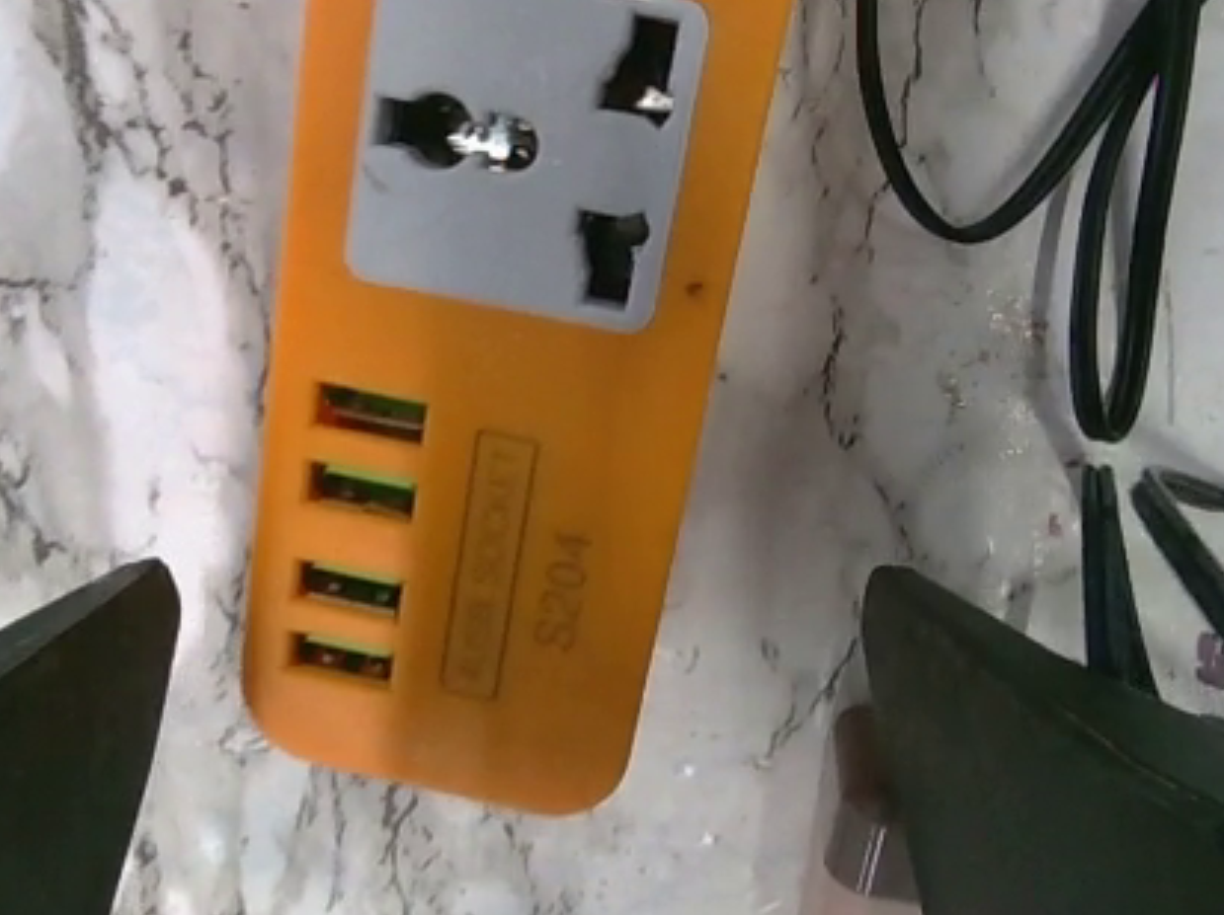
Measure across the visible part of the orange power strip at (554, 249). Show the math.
Actual size ≈ 4.8 cm
Endpoints: (289, 221), (731, 269)
Apparent size = √((731 − 289)² + (269 − 221)²) = 445 px
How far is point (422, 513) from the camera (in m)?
0.134
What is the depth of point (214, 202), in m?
0.159
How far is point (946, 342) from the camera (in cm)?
14.9
